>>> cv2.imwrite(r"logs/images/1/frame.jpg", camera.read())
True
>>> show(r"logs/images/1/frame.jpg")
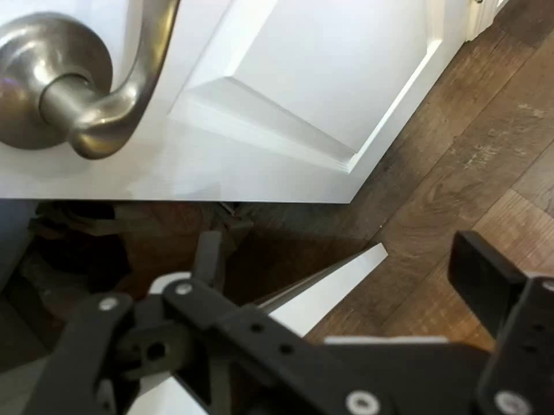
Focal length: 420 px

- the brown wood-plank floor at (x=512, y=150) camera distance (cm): 97.4
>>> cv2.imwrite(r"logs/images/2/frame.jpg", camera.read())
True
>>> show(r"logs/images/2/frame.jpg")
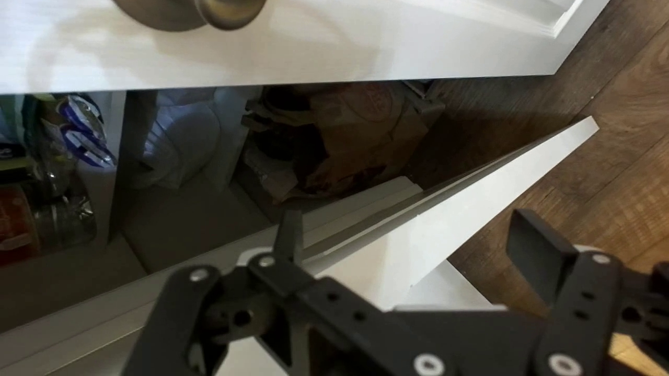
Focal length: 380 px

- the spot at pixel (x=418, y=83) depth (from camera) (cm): 101.0
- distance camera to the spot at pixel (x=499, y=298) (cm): 111.8
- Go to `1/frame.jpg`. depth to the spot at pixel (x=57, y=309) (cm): 84.7
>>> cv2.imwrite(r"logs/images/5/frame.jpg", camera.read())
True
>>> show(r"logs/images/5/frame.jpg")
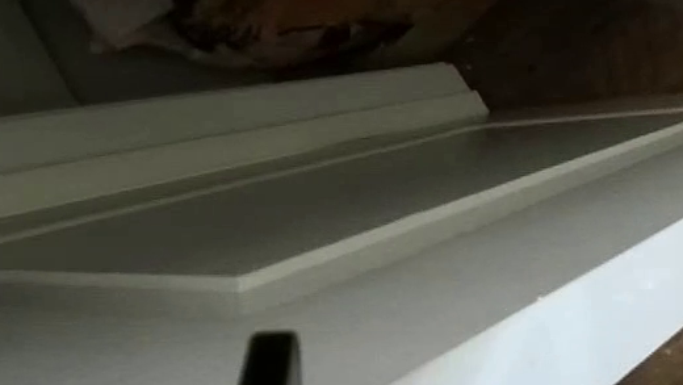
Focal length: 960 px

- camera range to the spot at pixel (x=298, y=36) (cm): 97.8
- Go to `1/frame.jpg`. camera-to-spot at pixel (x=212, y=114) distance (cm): 33.6
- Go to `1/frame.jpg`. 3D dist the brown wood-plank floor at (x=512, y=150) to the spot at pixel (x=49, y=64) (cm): 101.4
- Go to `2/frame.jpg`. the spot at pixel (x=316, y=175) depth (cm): 79.1
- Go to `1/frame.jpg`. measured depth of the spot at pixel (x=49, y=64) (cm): 18.0
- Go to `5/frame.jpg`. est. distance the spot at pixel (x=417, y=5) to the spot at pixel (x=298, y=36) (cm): 12.2
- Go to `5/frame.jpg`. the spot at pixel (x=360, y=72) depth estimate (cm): 116.5
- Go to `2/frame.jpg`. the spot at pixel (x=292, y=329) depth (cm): 9.7
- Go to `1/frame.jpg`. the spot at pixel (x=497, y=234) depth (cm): 98.6
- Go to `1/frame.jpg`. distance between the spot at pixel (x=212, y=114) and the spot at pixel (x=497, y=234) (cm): 86.5
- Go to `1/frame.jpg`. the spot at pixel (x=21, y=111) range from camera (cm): 18.2
